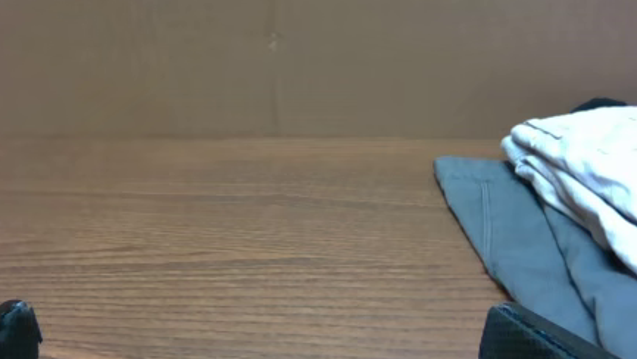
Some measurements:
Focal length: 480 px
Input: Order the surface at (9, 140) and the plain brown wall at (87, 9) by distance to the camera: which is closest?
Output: the plain brown wall at (87, 9)
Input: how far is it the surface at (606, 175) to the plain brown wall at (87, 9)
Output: 23.0 inches
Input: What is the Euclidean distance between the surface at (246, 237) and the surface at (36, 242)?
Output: 8.2 inches
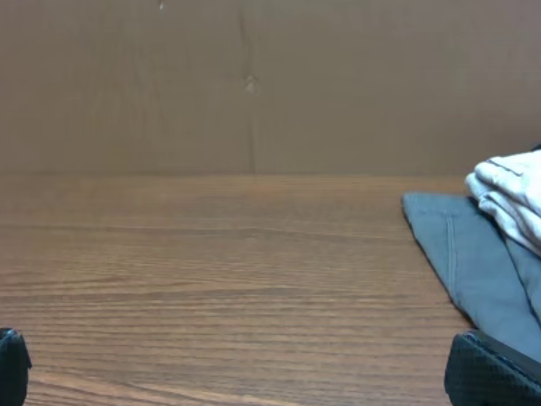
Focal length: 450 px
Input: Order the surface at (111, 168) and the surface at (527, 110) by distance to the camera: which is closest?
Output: the surface at (527, 110)
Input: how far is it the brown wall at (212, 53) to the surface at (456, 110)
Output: 12.5 inches
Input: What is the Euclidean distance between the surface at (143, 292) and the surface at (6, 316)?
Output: 4.9 inches
